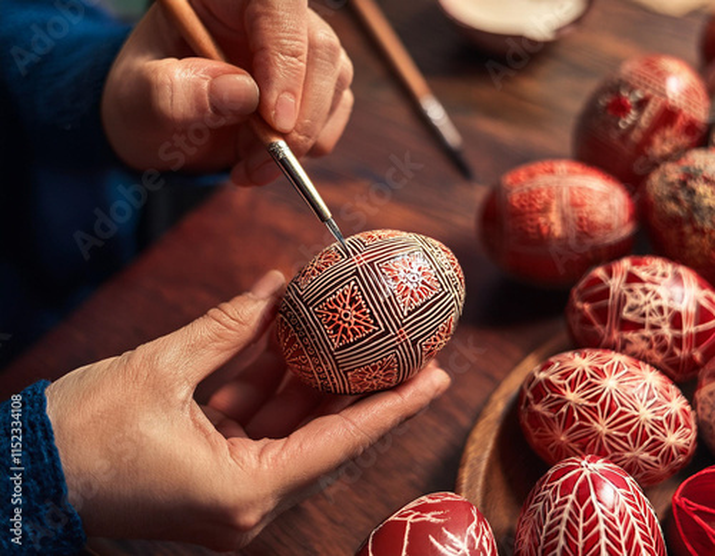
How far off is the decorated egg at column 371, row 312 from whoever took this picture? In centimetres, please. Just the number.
32.5
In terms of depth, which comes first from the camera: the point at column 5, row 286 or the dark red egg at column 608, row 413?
dark red egg at column 608, row 413
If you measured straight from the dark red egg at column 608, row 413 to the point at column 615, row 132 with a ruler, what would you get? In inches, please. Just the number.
5.2
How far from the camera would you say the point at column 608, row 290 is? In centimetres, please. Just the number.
35.7
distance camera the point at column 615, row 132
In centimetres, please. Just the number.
41.6
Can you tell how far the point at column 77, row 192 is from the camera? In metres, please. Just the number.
0.432
